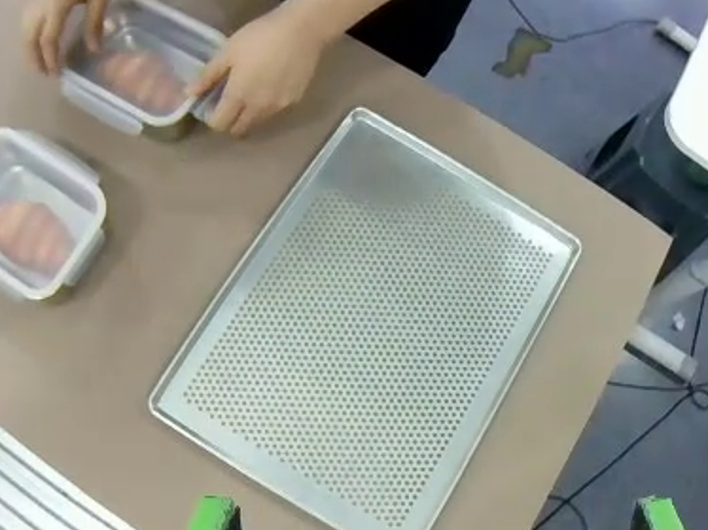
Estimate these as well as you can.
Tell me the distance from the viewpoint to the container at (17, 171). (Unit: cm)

around 66.6 centimetres

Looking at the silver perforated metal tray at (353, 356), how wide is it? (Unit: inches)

around 12.0 inches

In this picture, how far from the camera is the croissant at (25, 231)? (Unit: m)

around 0.621 metres

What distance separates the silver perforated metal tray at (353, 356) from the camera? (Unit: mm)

around 698 millimetres

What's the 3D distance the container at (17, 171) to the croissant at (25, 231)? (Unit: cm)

around 10.2 centimetres

